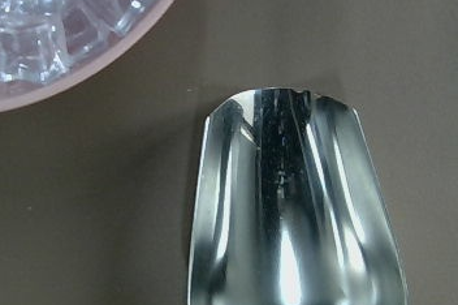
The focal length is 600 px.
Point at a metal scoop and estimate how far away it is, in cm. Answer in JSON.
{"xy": [297, 283], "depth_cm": 28.4}
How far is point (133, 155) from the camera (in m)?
0.301
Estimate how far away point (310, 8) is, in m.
0.293
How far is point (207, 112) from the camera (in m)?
0.298
